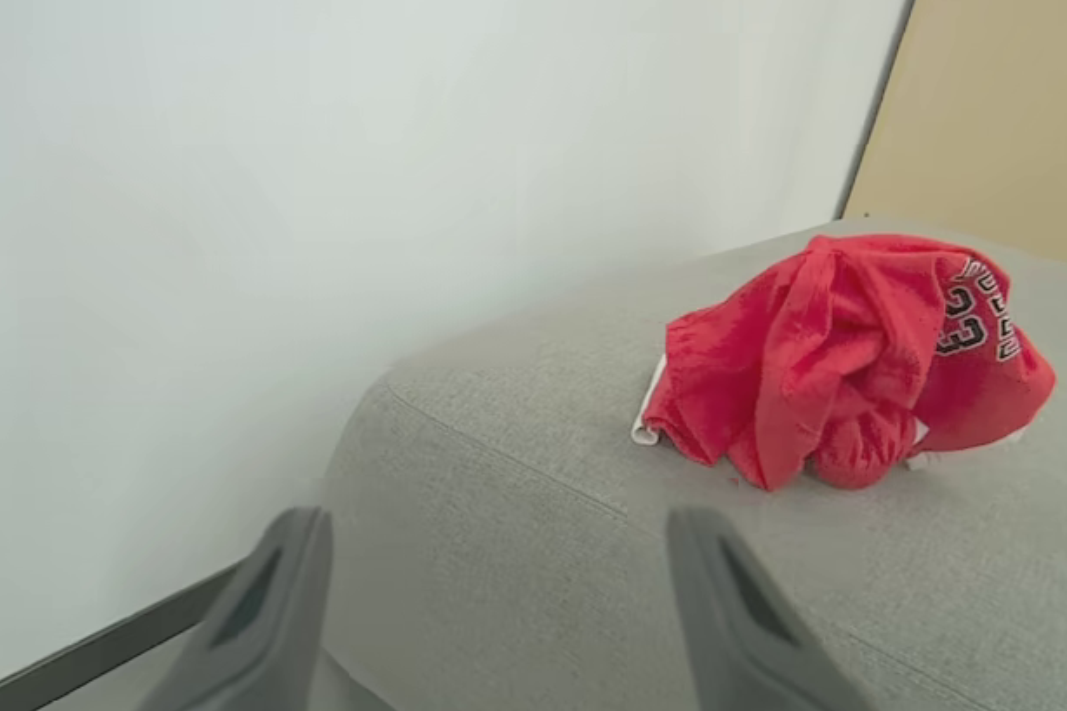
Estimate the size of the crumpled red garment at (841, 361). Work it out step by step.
True size ≈ 19.7 cm
Edge pixels: (641, 431), (1009, 304)
Apparent size = sqrt((1009 - 641)^2 + (431 - 304)^2) = 389 px
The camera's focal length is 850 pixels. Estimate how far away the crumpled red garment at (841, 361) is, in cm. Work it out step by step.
Distance = focal length * true size / apparent size = 850 * 19.7 / 389 = 43.0 cm
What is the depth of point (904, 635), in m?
0.399
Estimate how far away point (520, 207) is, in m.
0.958
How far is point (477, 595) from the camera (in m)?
0.514
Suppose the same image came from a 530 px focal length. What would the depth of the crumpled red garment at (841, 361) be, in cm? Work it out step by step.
Distance = focal length * true size / apparent size = 530 * 19.7 / 389 = 26.8 cm
